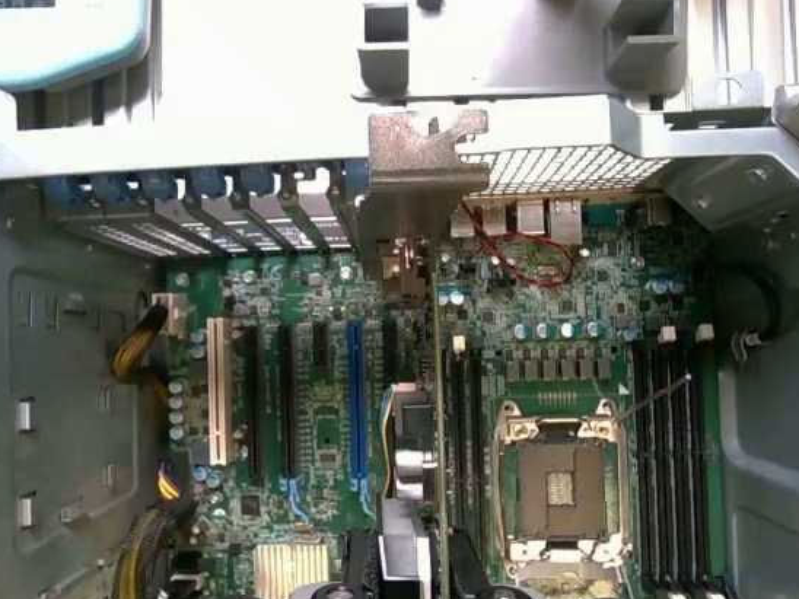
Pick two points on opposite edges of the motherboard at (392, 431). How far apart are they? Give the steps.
True size ≈ 32.1 cm
Endpoints: (168, 440), (716, 418)
Size in the image = √((716 - 168)² + (440 - 418)²) = 548 px
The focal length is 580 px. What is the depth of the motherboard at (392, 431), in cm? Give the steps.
Distance = focal length · true size / size in the image = 580 · 32.1 / 548 = 34.0 cm
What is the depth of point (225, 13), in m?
0.371
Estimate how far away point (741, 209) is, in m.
0.247
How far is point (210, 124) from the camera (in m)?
0.196
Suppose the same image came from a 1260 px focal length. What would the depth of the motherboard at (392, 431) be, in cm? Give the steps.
Distance = focal length · true size / size in the image = 1260 · 32.1 / 548 = 73.8 cm
